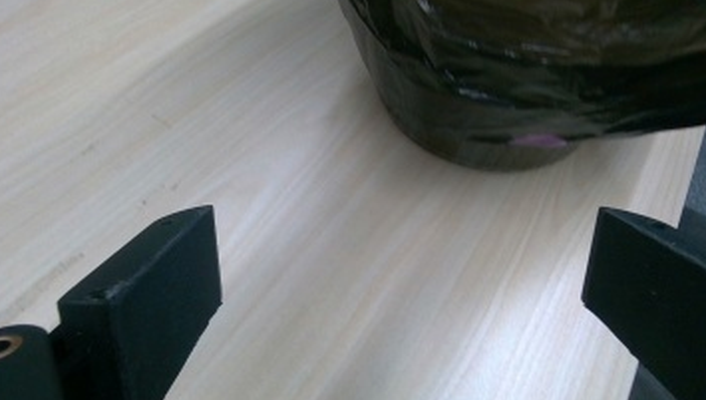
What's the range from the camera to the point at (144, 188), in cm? 27.2 cm
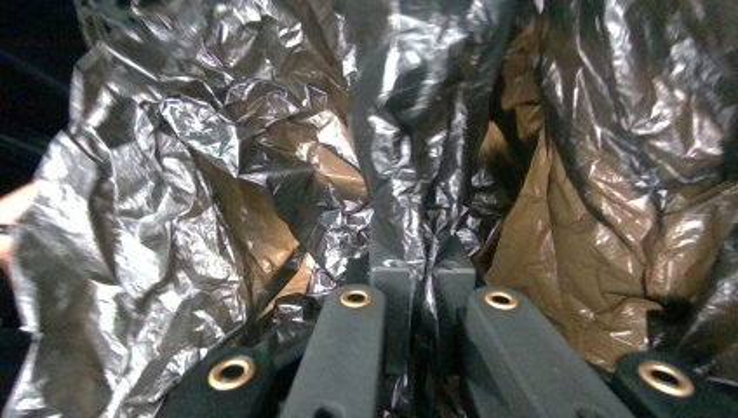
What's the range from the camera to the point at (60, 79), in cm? 119.0 cm
